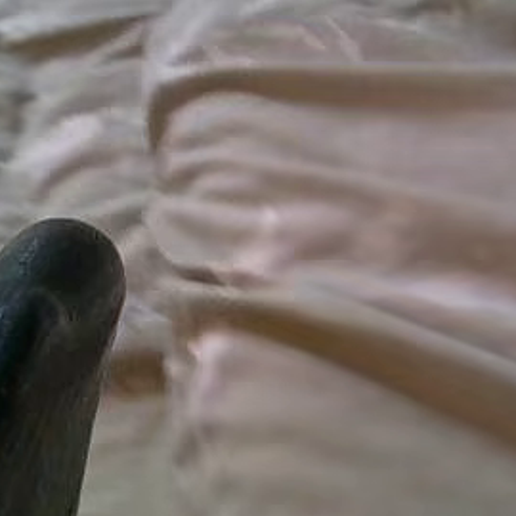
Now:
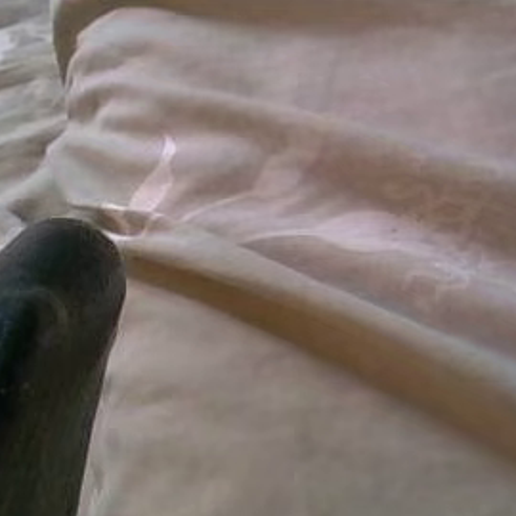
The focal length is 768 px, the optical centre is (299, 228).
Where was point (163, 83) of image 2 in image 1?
[261, 158]
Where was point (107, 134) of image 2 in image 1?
[210, 204]
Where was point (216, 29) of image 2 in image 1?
[310, 111]
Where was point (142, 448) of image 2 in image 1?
[260, 484]
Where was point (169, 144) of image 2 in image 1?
[269, 212]
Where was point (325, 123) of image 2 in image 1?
[417, 193]
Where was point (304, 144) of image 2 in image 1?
[397, 211]
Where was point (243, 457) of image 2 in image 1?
[357, 493]
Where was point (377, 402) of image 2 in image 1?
[481, 444]
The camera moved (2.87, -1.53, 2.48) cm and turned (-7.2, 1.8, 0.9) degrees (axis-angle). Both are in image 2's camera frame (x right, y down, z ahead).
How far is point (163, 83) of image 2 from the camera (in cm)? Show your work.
In image 1: (261, 158)
Lens distortion: small
With the camera's turn undone = (261, 158) rotated by (7.2, -1.8, -0.9) degrees = (234, 60)
Shift in x = 234 - 163 = 71 px
Pixels from centre = 234 - 299 = -65 px
Depth = (focal length × move right - pixels from centre × move ahead) / shift = (768 × 2.87 - (-65) × 2.48) / 71 = (2204.16 - (-161.2)) / 71 = 2365.36 / 71 = 33.3 cm
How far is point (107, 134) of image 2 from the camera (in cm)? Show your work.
In image 1: (210, 204)
Lens distortion: small
With the camera's turn undone = (210, 204) rotated by (7.2, -1.8, -0.9) degrees = (183, 108)
Shift in x = 183 - 107 = 76 px
Pixels from centre = 183 - 299 = -116 px
Depth = (focal length × move right - pixels from centre × move ahead) / shift = (768 × 2.87 - (-116) × 2.48) / 76 = (2204.16 - (-287.68)) / 76 = 2491.84 / 76 = 32.8 cm
